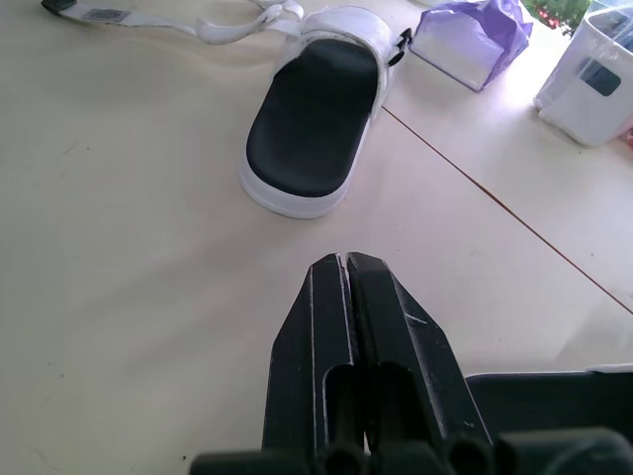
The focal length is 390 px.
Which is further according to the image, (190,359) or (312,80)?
(312,80)

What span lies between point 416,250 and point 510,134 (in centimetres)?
18.2

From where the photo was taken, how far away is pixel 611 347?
244 millimetres

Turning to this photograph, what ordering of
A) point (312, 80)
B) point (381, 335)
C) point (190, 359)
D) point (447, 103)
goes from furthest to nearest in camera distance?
1. point (447, 103)
2. point (312, 80)
3. point (190, 359)
4. point (381, 335)

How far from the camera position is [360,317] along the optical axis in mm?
70

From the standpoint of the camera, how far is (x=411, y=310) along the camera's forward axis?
0.071m

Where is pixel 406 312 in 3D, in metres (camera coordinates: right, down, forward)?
(0.016, 0.013, 0.070)

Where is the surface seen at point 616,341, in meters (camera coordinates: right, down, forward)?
(0.192, 0.064, 0.247)

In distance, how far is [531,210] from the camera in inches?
11.42

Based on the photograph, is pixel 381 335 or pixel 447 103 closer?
pixel 381 335

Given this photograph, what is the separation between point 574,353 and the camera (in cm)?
23.3

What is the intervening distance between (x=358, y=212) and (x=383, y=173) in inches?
1.64

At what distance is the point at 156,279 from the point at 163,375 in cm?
4.5

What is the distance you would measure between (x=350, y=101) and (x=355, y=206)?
0.238ft

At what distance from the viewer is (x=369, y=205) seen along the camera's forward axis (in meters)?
0.244

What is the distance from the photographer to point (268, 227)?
215 mm

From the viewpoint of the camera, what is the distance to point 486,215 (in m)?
0.274

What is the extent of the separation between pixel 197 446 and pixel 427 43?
0.346 meters

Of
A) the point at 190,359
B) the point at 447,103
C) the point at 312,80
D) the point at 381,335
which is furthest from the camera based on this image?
the point at 447,103

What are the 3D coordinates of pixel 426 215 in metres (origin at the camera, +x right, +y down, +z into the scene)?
(0.072, -0.018, 0.256)

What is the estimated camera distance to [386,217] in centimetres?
24.3

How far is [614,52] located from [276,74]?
0.262m
